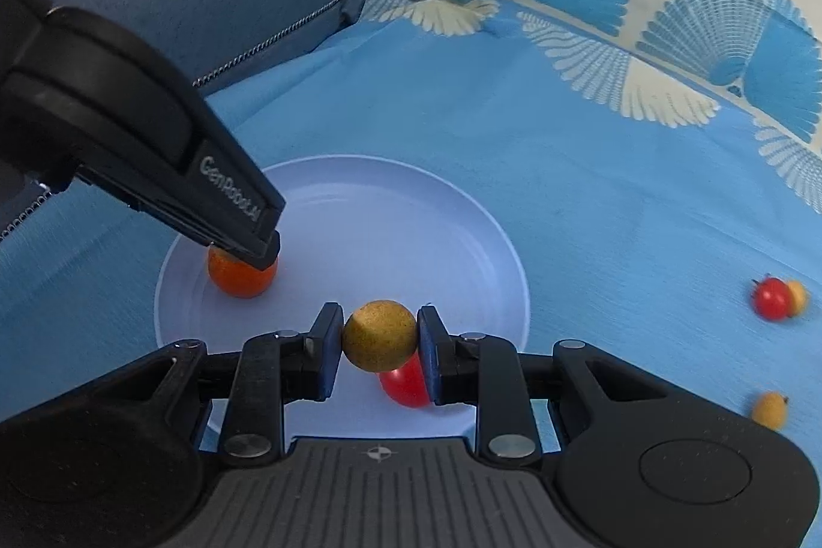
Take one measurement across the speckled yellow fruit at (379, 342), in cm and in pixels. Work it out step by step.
Actual size: about 2.1 cm
Endpoints: (379, 300), (379, 372)
Size in the image = 372 - 300 = 72 px
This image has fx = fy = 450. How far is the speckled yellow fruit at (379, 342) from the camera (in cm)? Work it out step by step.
Distance = focal length * actual size / size in the image = 450 * 2.1 / 72 = 13.1 cm
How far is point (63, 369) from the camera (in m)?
0.190
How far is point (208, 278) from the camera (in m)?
0.235
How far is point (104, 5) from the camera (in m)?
0.241
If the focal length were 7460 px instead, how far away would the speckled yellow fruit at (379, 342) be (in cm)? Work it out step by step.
Distance = focal length * actual size / size in the image = 7460 * 2.1 / 72 = 217.6 cm
